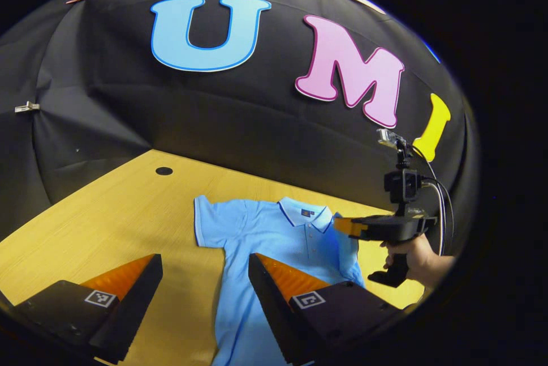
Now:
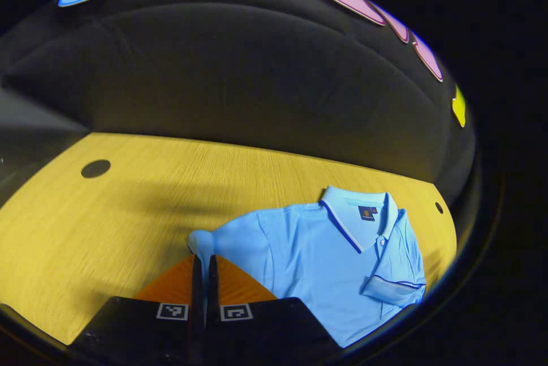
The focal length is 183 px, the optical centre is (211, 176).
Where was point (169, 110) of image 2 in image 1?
[209, 149]
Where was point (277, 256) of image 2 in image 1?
[248, 216]
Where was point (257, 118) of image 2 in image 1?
[251, 159]
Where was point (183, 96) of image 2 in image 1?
[218, 143]
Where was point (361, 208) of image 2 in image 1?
[303, 210]
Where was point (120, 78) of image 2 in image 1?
[188, 128]
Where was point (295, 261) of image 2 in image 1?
[255, 220]
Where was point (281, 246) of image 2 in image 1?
[251, 213]
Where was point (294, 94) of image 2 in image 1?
[270, 149]
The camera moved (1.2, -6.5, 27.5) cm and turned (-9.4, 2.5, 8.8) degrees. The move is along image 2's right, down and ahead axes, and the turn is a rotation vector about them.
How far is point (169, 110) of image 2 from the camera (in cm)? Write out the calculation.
In image 1: (209, 149)
Lens distortion: too large to triangulate
Depth ≈ 26.1 cm
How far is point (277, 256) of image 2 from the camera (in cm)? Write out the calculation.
In image 1: (248, 216)
Lens distortion: too large to triangulate
Depth ≈ 15.7 cm
